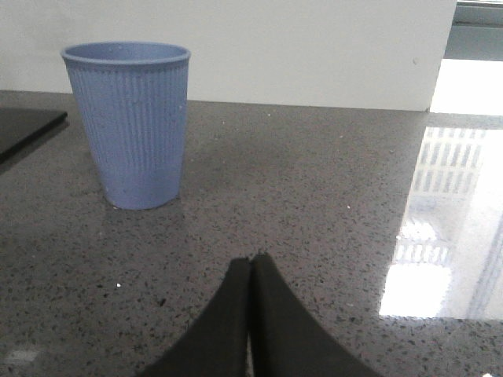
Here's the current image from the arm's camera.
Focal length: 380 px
Question: In this wrist-cam shot, should you move up or down to point straight at the light blue ribbed cup near x=132, y=122?
Answer: Go up to aim at the light blue ribbed cup near x=132, y=122.

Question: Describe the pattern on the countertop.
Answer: Fine, light and dark speckles

Question: The light blue ribbed cup near x=132, y=122 is on the left or the right of the end effector?
Answer: Going by the photo, left.

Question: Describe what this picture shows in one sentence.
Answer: A blue ribbed cup stands on a dark speckled countertop in front of a pale wall, with a dark gripper tip at the bottom and bright light reflecting off the surface on the right.

Question: With 300 mm more along my pointing direction, would I still be short of the light blue ribbed cup near x=132, y=122? Reply YES or NO.
Answer: NO

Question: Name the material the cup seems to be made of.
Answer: Plastic

